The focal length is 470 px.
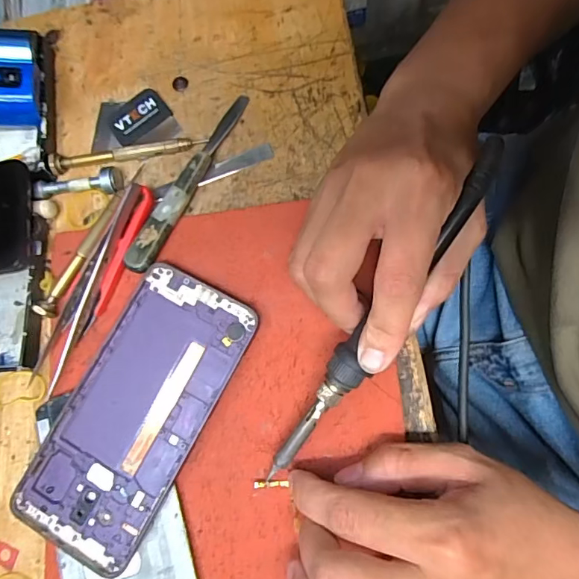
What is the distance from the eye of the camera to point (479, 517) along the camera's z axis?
201mm

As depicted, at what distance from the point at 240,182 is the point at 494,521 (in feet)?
0.745

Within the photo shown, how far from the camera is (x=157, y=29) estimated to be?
32.9cm

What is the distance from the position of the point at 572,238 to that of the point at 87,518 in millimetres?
328

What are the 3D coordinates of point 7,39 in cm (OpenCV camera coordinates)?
(-18.1, -16.0, 30.2)

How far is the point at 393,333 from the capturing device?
8.49 inches

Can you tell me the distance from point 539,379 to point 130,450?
303mm

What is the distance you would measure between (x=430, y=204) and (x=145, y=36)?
0.246 m

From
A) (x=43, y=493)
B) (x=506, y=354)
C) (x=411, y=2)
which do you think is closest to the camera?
(x=43, y=493)

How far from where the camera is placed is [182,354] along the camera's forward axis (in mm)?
270

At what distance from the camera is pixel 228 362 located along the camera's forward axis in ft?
0.867

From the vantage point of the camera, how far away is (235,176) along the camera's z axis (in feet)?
0.984

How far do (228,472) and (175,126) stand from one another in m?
0.219

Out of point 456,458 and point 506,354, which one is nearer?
point 456,458

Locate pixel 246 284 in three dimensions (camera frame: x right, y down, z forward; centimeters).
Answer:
(-2.5, -0.3, 27.9)

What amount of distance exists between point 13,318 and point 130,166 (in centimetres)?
12.0

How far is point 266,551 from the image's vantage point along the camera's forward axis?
0.249 m

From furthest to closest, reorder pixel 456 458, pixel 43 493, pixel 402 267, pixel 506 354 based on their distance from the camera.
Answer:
pixel 506 354
pixel 43 493
pixel 456 458
pixel 402 267

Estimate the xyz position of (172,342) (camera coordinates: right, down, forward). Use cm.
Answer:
(-6.7, 3.0, 27.1)

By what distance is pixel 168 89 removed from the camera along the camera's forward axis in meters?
0.318

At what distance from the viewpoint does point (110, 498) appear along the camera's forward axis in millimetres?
253

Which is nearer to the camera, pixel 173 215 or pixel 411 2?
pixel 173 215

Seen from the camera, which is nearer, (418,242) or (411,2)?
(418,242)
